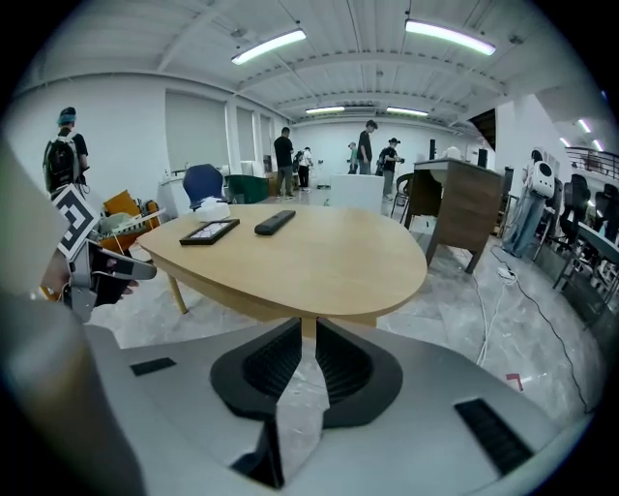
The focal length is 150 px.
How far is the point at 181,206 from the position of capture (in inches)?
67.56

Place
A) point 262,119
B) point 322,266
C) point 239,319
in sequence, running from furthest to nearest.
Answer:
point 262,119 → point 239,319 → point 322,266

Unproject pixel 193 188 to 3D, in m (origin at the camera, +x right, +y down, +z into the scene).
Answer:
(-1.216, -0.611, 1.259)

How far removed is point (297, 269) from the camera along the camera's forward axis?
225mm

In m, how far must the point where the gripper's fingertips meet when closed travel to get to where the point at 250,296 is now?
0.104

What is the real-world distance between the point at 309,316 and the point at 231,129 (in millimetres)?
4164

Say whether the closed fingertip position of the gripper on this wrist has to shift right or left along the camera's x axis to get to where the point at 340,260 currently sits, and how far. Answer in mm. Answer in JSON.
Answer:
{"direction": "right", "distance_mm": 64}

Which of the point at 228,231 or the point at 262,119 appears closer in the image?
the point at 228,231

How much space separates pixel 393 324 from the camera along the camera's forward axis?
0.556 m

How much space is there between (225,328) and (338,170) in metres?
5.687

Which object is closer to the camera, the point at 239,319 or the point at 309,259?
the point at 309,259

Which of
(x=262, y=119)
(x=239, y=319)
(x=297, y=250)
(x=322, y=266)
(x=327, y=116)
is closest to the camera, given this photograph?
(x=322, y=266)

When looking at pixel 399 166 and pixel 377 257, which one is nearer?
pixel 377 257

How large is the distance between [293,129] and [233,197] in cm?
439.2

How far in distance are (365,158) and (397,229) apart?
3163 millimetres

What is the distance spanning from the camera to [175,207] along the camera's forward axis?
164.1cm

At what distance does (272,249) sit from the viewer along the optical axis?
283 mm

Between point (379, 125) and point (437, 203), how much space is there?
15.021 ft

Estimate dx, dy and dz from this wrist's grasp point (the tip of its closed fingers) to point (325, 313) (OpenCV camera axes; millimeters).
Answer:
(27, 23, 46)

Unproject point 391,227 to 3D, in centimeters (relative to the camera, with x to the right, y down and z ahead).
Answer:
(23.7, -5.2, 37.7)

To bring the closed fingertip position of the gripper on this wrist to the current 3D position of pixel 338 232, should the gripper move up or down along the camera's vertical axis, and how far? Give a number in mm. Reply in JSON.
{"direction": "up", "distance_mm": 86}

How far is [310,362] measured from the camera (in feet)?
1.482

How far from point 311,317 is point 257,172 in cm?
466.8

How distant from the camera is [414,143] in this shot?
3.576m

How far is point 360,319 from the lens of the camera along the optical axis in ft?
0.499

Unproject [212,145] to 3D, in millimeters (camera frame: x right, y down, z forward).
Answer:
(-2070, -2166, 2443)

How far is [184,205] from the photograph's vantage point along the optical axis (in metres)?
1.755
